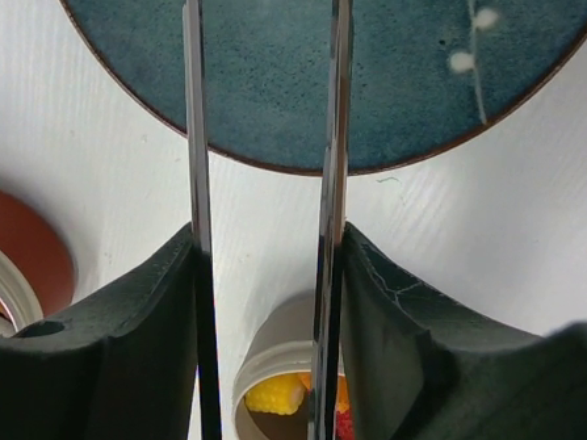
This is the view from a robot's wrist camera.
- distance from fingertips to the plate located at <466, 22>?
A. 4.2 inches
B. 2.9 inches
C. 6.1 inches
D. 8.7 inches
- A
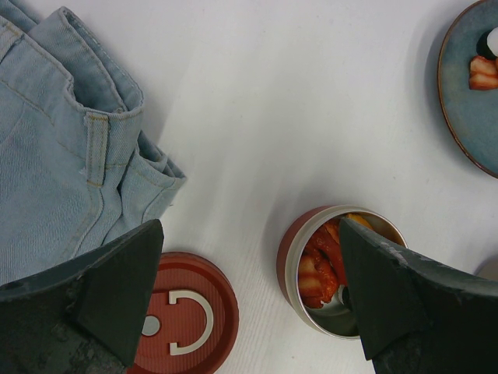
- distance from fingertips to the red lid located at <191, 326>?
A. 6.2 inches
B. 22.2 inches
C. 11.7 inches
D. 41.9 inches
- A
